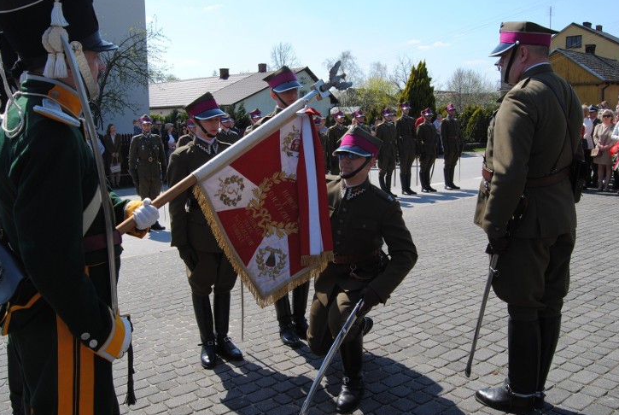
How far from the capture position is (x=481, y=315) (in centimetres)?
397

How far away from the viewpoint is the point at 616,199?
13336mm

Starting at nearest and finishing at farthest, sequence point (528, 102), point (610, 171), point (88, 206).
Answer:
point (88, 206)
point (528, 102)
point (610, 171)

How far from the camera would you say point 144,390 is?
13.6ft

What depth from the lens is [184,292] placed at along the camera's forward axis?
663 cm

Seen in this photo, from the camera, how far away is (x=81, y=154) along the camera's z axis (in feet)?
7.10

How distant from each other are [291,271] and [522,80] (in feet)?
6.30

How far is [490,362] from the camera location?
14.8 feet

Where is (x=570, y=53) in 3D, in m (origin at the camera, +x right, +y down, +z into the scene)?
(18.70, -11.04, 41.26)

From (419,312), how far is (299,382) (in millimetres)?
1901

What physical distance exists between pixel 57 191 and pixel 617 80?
44.8 meters

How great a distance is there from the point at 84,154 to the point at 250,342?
10.4 feet

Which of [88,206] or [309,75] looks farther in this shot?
[309,75]

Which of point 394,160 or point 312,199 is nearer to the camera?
point 312,199

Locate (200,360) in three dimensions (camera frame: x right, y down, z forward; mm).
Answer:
(-887, 1242, 4696)

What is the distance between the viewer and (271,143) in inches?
141

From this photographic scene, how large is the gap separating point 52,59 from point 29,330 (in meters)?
1.03

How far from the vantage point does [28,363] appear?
222 centimetres

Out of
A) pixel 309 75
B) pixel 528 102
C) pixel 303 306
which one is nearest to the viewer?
pixel 528 102

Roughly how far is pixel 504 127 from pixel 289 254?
1553 millimetres

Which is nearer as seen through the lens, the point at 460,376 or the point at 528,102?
the point at 528,102

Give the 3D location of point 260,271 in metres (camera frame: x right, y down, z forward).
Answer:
(-0.31, 0.41, 3.72)

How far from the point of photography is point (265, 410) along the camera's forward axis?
387 centimetres
